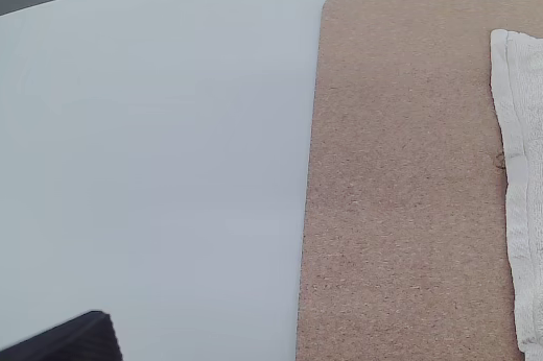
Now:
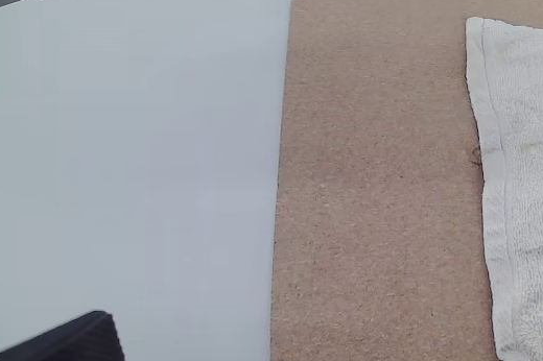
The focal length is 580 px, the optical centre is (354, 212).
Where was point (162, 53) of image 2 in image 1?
[196, 56]
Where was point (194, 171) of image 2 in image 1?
[227, 167]
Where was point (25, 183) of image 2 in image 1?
[56, 174]
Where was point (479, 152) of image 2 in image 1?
[503, 157]
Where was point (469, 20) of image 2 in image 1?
[494, 32]
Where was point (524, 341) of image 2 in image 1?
out of view
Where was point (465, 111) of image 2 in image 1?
[489, 117]
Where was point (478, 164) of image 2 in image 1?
[502, 168]
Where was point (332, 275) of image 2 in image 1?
[359, 268]
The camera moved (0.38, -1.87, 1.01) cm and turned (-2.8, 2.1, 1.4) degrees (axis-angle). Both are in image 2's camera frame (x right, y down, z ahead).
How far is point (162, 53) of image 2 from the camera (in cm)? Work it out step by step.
In image 1: (196, 56)
Lens distortion: too large to triangulate
Estimated depth ≈ 39.7 cm
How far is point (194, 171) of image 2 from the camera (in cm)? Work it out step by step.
In image 1: (227, 167)
Lens distortion: too large to triangulate
Estimated depth ≈ 34.5 cm
